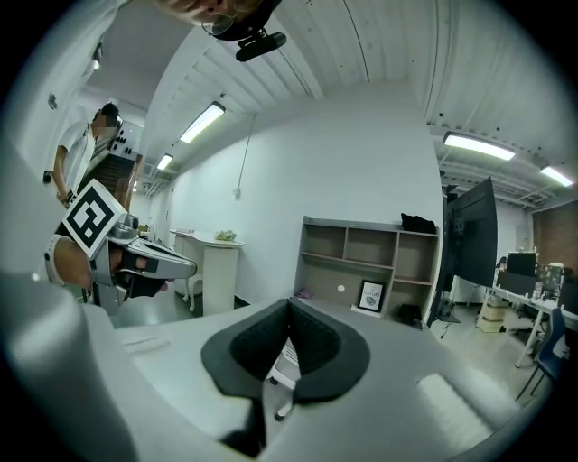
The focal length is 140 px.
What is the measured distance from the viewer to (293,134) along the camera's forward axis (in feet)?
3.940

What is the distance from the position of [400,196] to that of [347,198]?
0.367 metres

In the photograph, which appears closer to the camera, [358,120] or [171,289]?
[358,120]

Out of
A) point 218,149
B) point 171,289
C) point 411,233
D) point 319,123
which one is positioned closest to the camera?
point 411,233

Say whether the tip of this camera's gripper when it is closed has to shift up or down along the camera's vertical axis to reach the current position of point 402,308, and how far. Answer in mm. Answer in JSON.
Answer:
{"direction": "down", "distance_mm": 428}

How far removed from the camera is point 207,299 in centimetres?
97.0

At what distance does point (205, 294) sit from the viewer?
3.206ft

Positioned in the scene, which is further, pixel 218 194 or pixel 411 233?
pixel 218 194

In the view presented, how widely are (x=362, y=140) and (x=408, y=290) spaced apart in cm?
112.4

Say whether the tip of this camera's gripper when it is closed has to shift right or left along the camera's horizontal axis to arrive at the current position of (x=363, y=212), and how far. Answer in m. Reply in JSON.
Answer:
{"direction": "right", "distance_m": 0.516}

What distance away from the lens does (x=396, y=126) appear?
0.740m

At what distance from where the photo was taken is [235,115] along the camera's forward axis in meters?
1.607

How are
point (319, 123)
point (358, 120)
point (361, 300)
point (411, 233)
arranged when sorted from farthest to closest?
point (319, 123) → point (358, 120) → point (361, 300) → point (411, 233)

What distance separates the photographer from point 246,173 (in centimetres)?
149.7

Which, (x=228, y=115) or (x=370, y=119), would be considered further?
(x=228, y=115)

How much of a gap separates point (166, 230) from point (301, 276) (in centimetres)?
420.4

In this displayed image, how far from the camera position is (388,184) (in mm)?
782

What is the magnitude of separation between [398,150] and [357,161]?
327 millimetres

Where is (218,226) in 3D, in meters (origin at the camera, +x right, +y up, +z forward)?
(-0.939, 0.067, 1.685)

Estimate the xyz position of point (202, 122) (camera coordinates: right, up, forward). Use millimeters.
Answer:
(-1110, 1414, 1295)

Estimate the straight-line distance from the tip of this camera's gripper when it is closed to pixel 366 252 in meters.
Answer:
0.888

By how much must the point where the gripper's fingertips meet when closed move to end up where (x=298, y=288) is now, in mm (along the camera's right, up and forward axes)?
(77, -369, 870)

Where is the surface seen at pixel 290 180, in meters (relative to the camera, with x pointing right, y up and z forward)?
(0.011, 0.467, 1.177)

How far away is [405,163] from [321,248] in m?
0.869

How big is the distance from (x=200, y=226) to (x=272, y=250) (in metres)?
1.467

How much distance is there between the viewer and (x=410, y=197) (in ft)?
2.317

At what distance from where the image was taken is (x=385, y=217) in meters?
0.788
